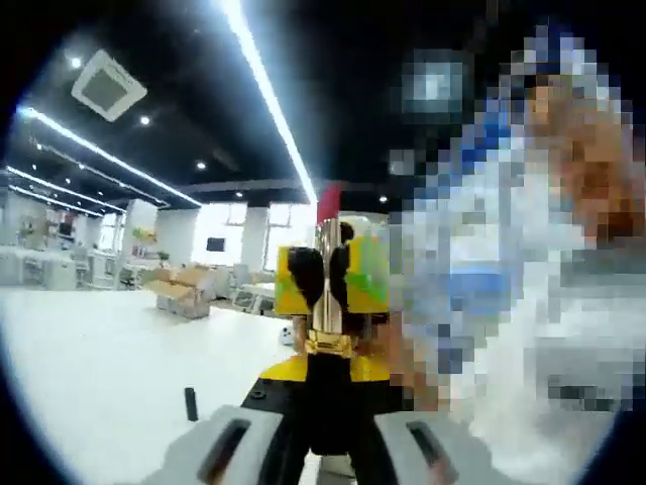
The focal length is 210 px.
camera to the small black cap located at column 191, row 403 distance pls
~191 mm.
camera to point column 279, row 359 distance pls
~494 mm.
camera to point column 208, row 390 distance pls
~285 mm.
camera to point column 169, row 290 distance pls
~635 mm.
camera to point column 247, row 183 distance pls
~4538 mm.
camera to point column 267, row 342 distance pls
~613 mm.
